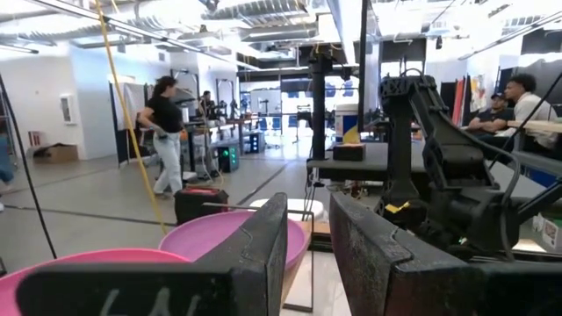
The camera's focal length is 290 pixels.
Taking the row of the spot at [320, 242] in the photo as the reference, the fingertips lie above it.
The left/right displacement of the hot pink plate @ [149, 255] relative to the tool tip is 15 cm left.
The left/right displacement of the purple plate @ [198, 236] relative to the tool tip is 13 cm left.
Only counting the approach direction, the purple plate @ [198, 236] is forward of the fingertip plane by 22 cm.
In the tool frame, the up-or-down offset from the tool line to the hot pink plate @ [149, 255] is 14 cm down.
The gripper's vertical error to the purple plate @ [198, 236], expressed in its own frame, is 17 cm down.
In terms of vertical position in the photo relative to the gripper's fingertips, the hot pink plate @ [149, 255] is further down.
